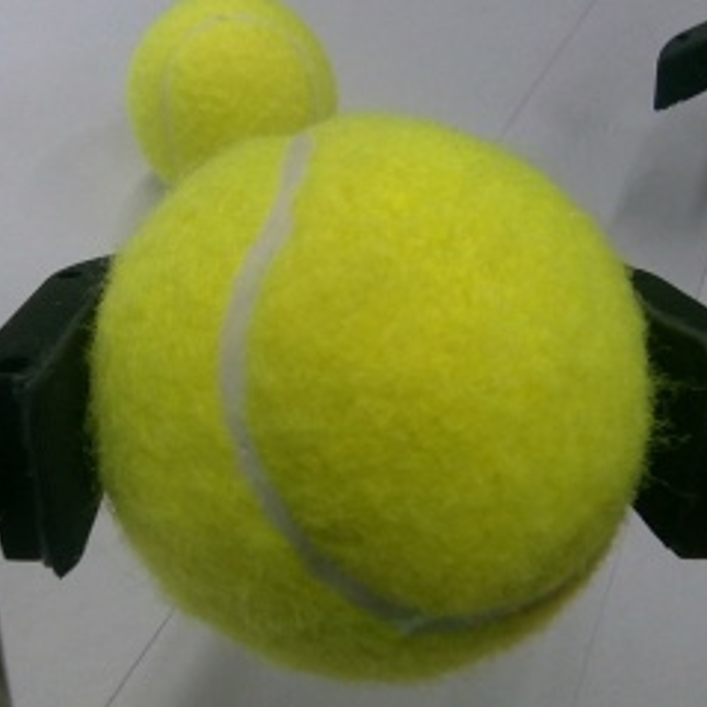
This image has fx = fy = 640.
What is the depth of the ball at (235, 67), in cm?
19.1
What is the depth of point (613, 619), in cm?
16.4
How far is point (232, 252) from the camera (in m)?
0.05
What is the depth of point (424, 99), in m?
0.28
